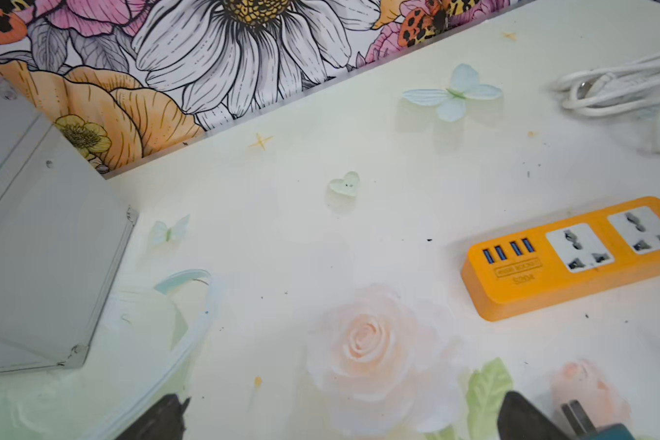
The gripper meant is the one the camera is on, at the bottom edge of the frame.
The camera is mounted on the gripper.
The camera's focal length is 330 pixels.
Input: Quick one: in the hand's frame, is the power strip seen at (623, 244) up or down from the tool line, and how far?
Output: Down by 32 mm.
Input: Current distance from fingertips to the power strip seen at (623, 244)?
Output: 256 mm.
